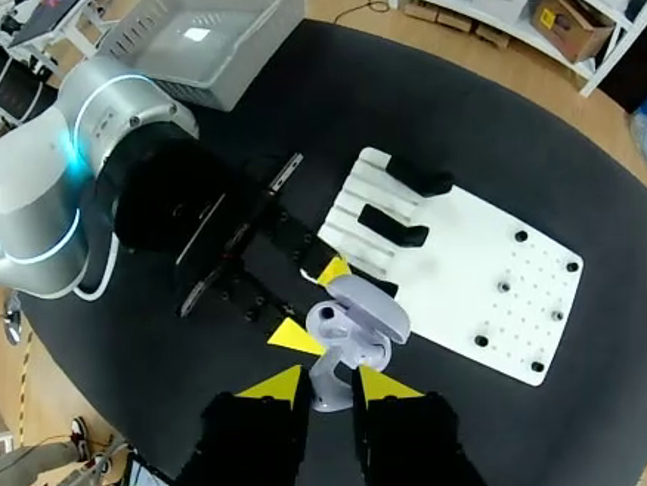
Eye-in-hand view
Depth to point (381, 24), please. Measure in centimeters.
The depth is 131 centimeters.
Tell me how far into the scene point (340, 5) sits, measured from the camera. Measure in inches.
The depth is 54 inches.
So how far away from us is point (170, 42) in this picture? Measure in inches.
17 inches or so.
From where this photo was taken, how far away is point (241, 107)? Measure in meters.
About 0.38 meters.
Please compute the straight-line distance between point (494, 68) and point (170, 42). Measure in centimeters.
Close to 141 centimeters.
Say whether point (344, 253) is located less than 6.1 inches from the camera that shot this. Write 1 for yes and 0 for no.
0
